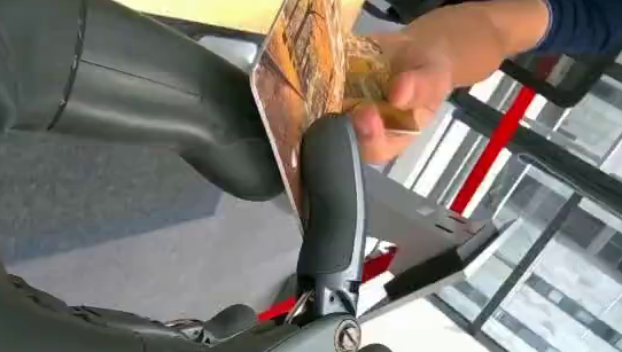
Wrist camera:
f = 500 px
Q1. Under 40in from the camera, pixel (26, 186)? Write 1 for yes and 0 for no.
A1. 0

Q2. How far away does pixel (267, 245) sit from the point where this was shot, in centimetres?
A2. 296.2cm.

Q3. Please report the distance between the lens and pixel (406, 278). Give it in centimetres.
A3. 120.9cm.

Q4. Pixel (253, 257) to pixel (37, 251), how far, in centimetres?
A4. 141.5cm.

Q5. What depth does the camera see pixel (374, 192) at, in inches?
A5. 52.6in.

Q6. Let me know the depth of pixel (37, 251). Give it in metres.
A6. 1.620m.

